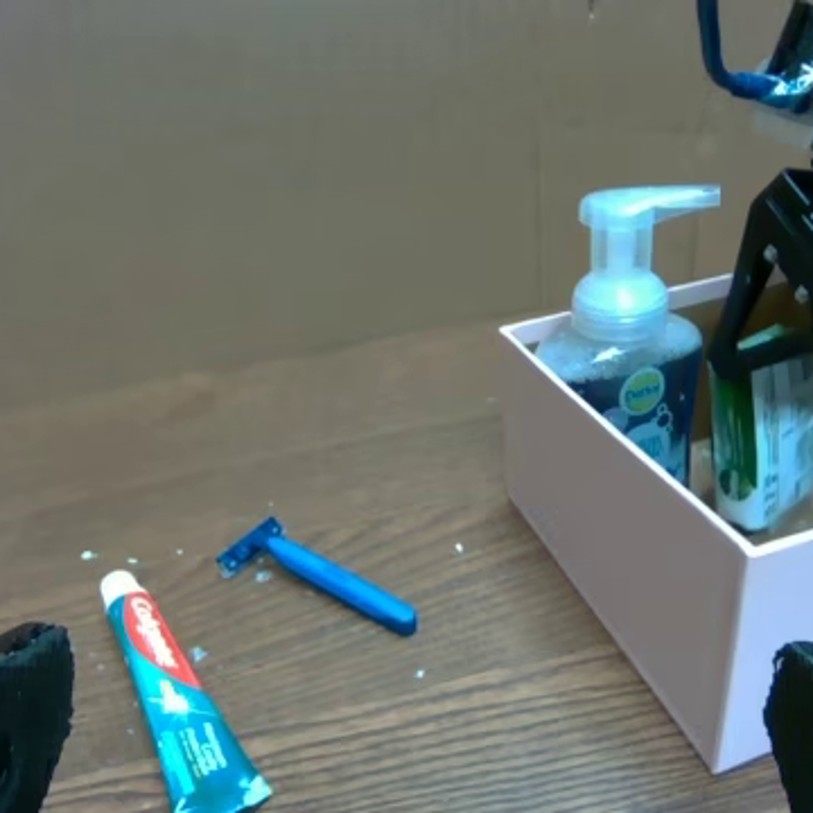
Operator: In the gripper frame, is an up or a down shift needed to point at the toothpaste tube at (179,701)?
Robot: down
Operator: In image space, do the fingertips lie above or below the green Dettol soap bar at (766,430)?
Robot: below
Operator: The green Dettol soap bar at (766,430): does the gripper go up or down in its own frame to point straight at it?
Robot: down
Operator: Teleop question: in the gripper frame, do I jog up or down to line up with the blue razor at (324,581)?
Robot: down
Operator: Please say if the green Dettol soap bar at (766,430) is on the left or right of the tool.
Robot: right
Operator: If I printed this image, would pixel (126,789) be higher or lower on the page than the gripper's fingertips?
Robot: lower
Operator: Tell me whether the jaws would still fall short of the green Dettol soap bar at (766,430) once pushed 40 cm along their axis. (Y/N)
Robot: N
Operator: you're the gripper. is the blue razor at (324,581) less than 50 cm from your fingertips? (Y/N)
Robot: Y
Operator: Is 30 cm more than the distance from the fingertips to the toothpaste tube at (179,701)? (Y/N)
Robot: Y
